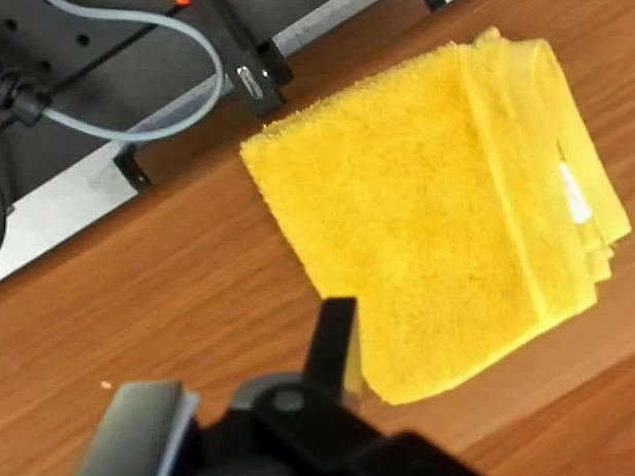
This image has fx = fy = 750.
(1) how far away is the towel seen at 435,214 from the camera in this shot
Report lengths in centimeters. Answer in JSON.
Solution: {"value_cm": 40.9}
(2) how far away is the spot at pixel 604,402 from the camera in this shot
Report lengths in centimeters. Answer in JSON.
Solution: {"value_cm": 47.2}
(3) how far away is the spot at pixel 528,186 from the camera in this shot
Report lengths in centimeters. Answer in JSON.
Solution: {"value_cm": 38.9}
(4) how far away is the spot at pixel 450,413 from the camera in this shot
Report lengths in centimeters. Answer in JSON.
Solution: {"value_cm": 47.5}
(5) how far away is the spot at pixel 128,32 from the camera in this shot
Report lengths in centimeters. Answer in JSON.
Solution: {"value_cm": 43.1}
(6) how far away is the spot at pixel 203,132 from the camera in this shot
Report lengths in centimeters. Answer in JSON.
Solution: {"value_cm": 45.8}
